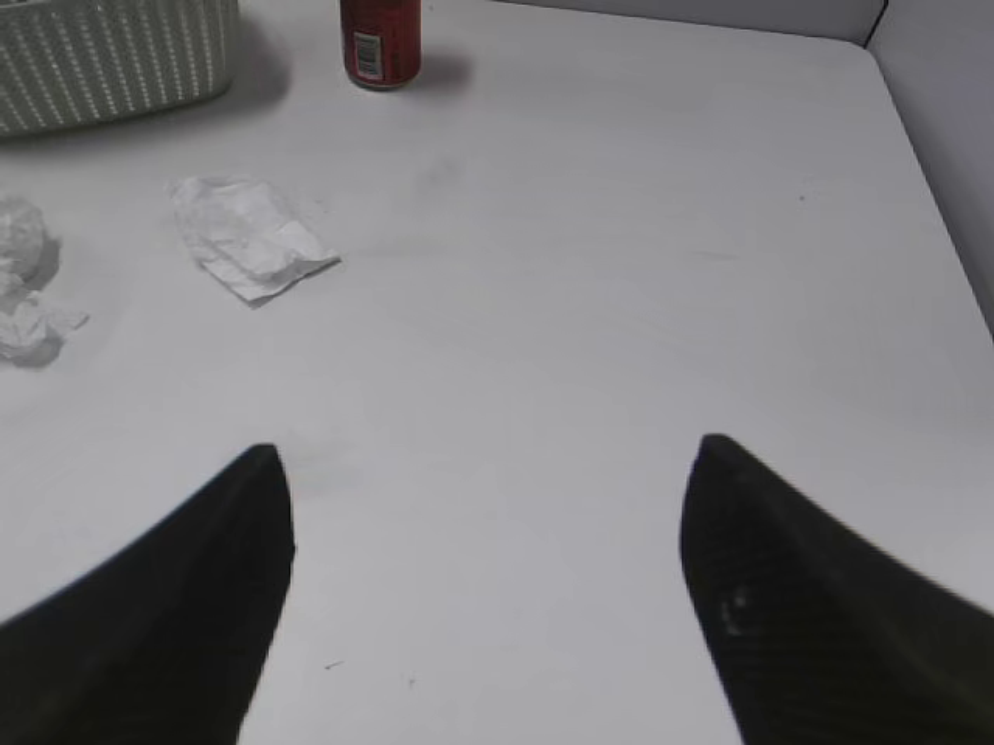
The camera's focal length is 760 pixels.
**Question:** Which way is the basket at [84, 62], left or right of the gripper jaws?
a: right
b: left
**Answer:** b

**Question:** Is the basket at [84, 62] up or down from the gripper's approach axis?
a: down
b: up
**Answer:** b

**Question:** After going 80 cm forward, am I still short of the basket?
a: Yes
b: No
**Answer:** b

